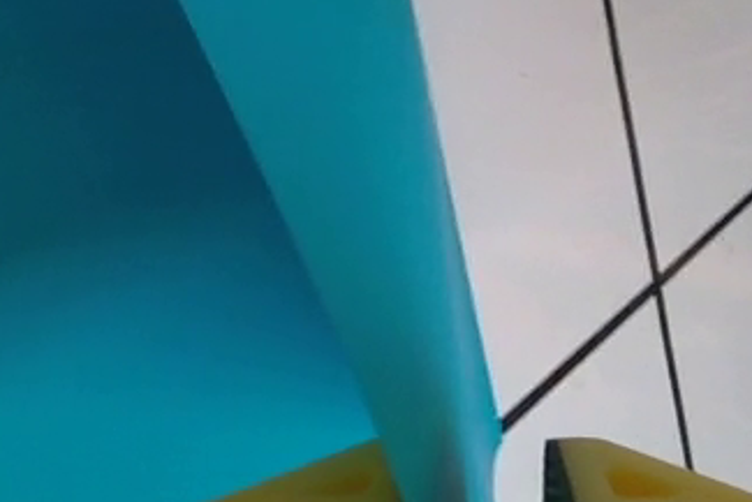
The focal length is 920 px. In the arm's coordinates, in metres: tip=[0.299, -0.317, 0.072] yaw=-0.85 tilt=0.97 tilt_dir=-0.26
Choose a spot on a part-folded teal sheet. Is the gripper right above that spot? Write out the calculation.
Part-folded teal sheet: pixel (126, 207)
Spot straight below the gripper: (160, 383)
Error right in the image ≈ -0.005 m
Error up in the image ≈ 0.026 m
Image right, in the arm's axes = (cos(yaw), sin(yaw)) = (cos(-0.85), sin(-0.85)) = (0.660, -0.751)
Image up, in the arm's axes = (-sin(yaw), cos(yaw)) = (0.751, 0.660)
Move = error right × image right + error up × image up = -0.005 × (0.660, -0.751) + 0.026 × (0.751, 0.660) = (0.016, 0.021) m
New position = tip + move = (0.299, -0.317) + (0.016, 0.021) = (0.315, -0.296) m
Distance to move = √(0.016² + 0.021²) = 0.026 m
Lined up (within 0.02 m)? 0.026 ≥ 0.02, so no
